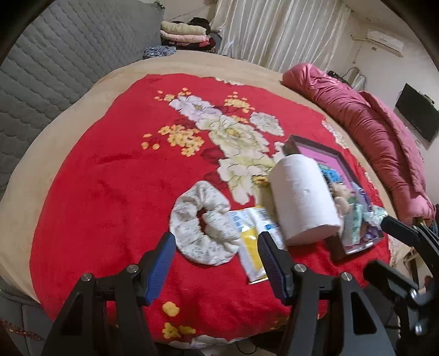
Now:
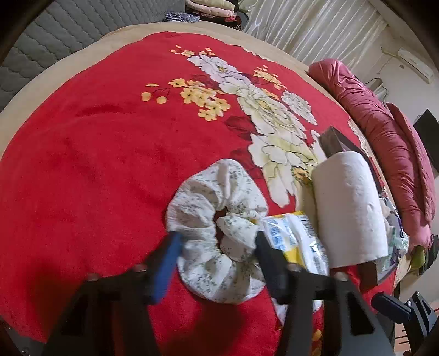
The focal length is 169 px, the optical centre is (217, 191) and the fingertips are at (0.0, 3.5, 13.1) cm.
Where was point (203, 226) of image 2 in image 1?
[191, 219]
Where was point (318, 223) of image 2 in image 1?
[275, 211]
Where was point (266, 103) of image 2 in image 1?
[234, 129]
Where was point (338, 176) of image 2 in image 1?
[282, 175]
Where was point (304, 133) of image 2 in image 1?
[267, 146]
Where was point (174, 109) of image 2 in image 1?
[164, 152]
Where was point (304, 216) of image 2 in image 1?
[261, 208]
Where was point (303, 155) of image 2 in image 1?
[263, 165]
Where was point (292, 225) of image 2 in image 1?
[249, 214]
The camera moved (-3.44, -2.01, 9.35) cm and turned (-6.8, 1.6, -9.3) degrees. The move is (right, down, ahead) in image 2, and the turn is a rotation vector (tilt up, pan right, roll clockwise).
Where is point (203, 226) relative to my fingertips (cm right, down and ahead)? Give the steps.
In image 1: (191, 219)
Lens distortion: small
Corrected for the turn = (191, 219) rotated by (6.8, -1.6, 9.3) degrees = (184, 194)
Shift in y = 194 − 226 = -32 px
Pixels from centre = 194 − 191 = 3 px
Depth = (focal length × move down − pixels from centre × move ahead) ÷ shift = (169 × (-2.01) − 3 × 9.35) ÷ (-32) = (-339.69 − 28.05) ÷ (-32) = -367.74 ÷ (-32) = 11.5 cm
Right of the camera = (x − centre x) × depth ÷ focal length = (203 − 217) × 11.5 ÷ 169 = -1.0 cm
Down from the camera = (y − centre y) × depth ÷ focal length = (226 − 191) × 11.5 ÷ 169 = 2.4 cm
Offset = (right, down, depth) − fingertips = (-1.0, 2.4, 11.5) − (0.0, 3.5, 13.1) = (-1.0, -1.1, -1.6) cm
Would closing now pinch that exact spot? maybe
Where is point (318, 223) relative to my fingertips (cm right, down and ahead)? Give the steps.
In image 1: (275, 211)
Lens distortion: too large to triangulate
Estimated depth ≈ 16.7 cm
Right of the camera ≈ 11.6 cm
Down from the camera ≈ 3.7 cm
Offset = (right, down, depth) − fingertips = (11.6, 3.7, 16.7) − (0.0, 3.5, 13.1) = (11.6, 0.2, 3.6) cm
Would closing now pinch that exact spot? no
